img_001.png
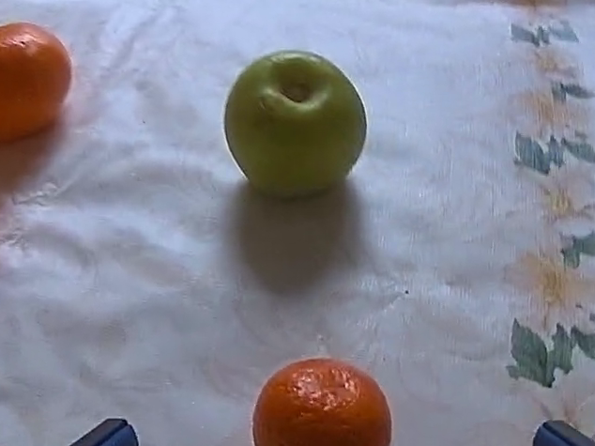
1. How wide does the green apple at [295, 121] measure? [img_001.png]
about 4.9 cm
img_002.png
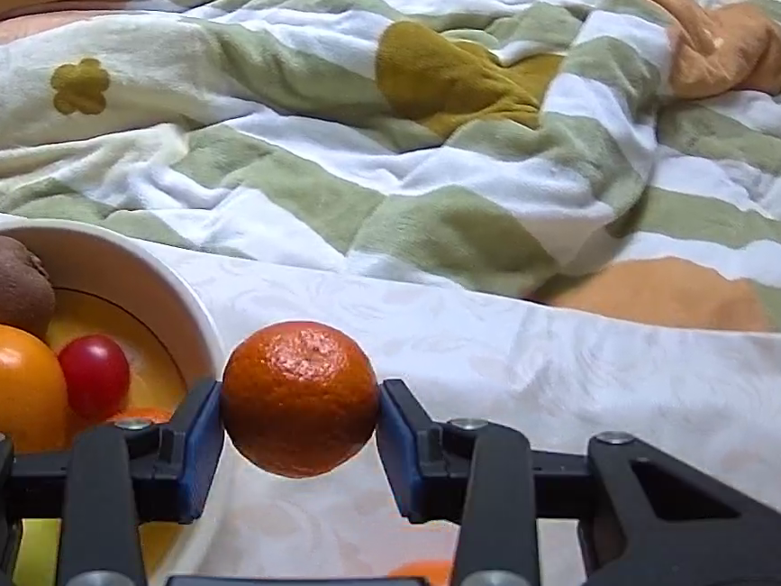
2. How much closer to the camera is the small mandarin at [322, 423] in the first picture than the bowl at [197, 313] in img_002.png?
7.1 cm
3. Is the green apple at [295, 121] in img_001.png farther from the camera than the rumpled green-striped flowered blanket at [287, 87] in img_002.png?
no
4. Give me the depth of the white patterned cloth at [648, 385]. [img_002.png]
about 24.0 cm
